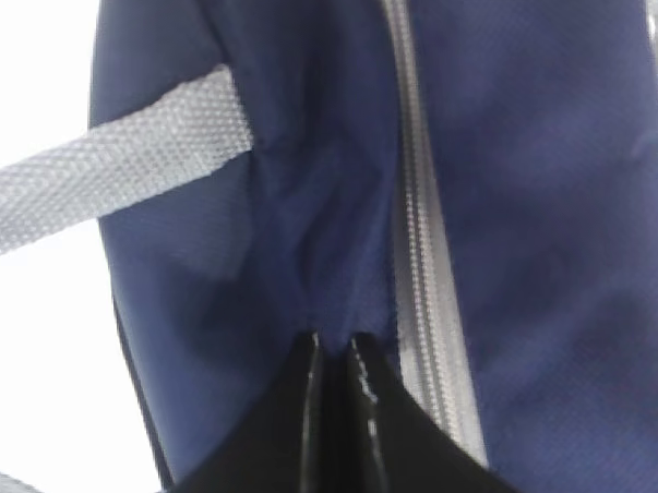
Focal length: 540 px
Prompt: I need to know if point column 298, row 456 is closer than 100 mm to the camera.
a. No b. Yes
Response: b. Yes

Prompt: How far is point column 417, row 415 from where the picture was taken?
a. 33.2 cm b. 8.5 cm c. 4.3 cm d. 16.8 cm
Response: b. 8.5 cm

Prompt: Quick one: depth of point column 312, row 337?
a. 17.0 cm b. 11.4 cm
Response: b. 11.4 cm

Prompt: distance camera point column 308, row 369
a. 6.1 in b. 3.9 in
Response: b. 3.9 in

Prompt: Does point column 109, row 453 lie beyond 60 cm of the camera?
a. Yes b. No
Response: b. No

